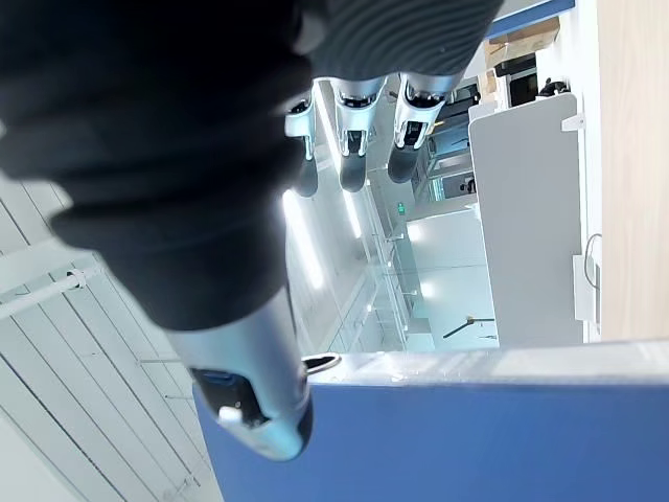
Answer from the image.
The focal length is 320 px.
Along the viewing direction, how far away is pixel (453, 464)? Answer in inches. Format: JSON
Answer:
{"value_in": 5.2}
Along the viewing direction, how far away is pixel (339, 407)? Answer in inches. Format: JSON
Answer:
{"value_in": 5.5}
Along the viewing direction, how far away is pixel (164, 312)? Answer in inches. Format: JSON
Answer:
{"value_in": 2.6}
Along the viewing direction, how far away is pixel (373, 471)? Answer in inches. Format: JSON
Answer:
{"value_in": 5.8}
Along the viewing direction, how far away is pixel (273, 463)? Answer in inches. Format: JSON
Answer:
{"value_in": 6.3}
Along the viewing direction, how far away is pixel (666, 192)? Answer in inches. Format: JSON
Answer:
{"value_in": 8.2}
